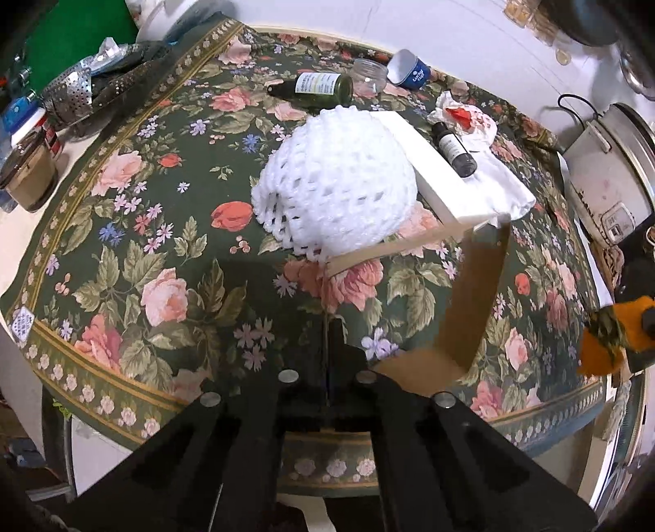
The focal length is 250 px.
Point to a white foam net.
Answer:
(335, 184)

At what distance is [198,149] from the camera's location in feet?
0.579

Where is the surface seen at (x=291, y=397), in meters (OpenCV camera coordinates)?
(-0.012, 0.043, 0.072)

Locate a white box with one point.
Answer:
[433, 164]

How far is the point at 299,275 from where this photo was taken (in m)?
0.148

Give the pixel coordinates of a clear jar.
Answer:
(368, 75)

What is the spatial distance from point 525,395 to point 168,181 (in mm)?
337

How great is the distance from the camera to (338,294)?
0.486 feet

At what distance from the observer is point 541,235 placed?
238 millimetres

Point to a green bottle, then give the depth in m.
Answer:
[319, 87], 0.192 m

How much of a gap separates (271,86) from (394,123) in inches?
5.50

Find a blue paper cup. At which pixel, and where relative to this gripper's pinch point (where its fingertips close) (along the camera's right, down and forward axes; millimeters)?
(409, 69), offset (126, -333, 156)

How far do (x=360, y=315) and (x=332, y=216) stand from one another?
6.2 centimetres

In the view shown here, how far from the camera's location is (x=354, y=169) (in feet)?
0.385

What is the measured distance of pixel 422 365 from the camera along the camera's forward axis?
0.448 ft

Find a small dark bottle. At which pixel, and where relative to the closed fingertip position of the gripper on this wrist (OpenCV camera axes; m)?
[456, 149], offset (0.135, -0.155, 0.091)

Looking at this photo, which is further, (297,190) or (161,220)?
(161,220)

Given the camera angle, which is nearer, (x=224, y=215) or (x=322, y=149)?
(x=322, y=149)

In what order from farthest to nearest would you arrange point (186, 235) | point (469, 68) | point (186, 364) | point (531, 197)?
1. point (469, 68)
2. point (531, 197)
3. point (186, 235)
4. point (186, 364)

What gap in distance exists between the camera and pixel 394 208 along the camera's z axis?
124 millimetres

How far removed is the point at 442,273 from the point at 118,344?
0.221 m

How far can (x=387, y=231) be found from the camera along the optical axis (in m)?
0.131

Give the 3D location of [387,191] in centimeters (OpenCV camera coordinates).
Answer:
(3.0, -3.7, 12.2)
